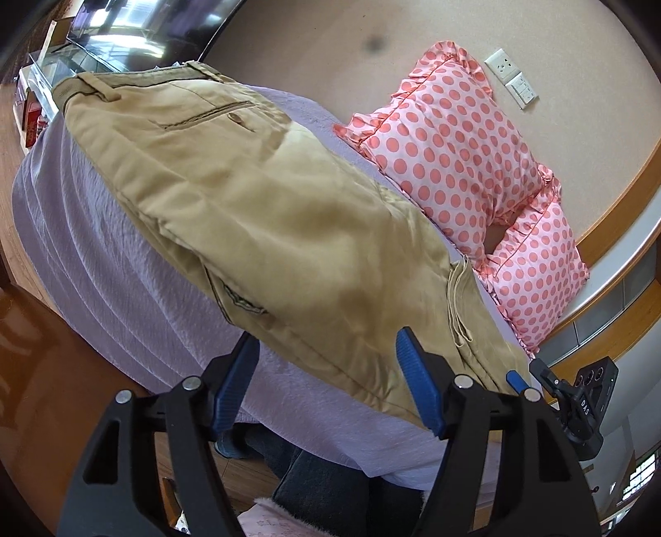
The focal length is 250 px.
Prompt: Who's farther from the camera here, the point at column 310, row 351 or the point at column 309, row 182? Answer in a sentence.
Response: Ranking the point at column 310, row 351 and the point at column 309, row 182 by depth, the farther comes out as the point at column 309, row 182.

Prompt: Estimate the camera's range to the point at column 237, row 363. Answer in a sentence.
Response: From the viewpoint of this photo, the point at column 237, row 363 is 8.3 cm away.

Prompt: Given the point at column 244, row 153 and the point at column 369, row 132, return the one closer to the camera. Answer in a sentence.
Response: The nearer to the camera, of the point at column 244, row 153 and the point at column 369, row 132, is the point at column 244, row 153.

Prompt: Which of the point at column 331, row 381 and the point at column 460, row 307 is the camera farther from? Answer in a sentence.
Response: Measured from the camera, the farther of the point at column 331, row 381 and the point at column 460, row 307 is the point at column 460, row 307.

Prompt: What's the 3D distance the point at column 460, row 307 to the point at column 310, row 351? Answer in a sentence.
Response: The estimated distance from the point at column 310, row 351 to the point at column 460, row 307 is 23.8 cm.

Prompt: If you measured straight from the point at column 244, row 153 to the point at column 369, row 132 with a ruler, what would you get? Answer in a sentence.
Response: Measured point to point, the point at column 244, row 153 and the point at column 369, row 132 are 40.4 cm apart.

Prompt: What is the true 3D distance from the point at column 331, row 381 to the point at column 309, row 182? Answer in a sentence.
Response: Going straight from the point at column 331, row 381 to the point at column 309, row 182 covers 11.3 cm.

